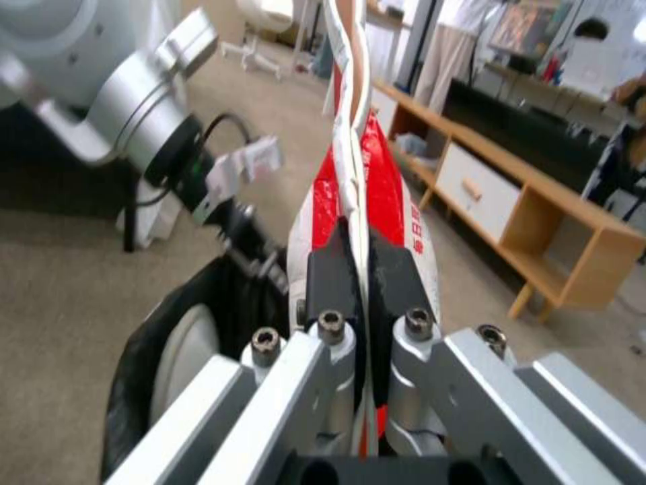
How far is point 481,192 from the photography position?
57.84 inches

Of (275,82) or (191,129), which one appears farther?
(275,82)

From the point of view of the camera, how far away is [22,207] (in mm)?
867

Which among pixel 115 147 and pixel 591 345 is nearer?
pixel 115 147

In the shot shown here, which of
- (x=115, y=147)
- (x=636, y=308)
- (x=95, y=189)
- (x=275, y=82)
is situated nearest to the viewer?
(x=115, y=147)

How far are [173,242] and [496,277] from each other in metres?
1.384

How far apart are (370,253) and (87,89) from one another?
0.329 m

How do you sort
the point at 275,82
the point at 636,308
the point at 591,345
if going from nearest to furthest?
1. the point at 591,345
2. the point at 636,308
3. the point at 275,82

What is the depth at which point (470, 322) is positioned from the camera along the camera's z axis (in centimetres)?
117.6

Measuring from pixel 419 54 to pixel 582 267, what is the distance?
3305 millimetres

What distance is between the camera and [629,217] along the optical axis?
9.496 feet

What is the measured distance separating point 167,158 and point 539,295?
1699 mm

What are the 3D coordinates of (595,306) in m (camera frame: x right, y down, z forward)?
(1.021, 0.179, 1.218)

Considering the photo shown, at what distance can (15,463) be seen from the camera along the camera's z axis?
0.485m

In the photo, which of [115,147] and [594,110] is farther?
[594,110]

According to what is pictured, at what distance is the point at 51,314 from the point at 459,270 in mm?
1408

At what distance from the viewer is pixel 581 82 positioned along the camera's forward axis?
87.12 inches

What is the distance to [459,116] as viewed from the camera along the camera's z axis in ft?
6.496

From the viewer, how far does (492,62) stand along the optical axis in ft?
9.922

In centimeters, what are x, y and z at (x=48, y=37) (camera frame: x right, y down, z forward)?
(-23.9, -13.5, 28.6)

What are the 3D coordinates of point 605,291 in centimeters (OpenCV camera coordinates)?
(104.2, 13.3, 119.9)

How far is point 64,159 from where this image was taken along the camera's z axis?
0.764 metres

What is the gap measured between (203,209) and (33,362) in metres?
0.522
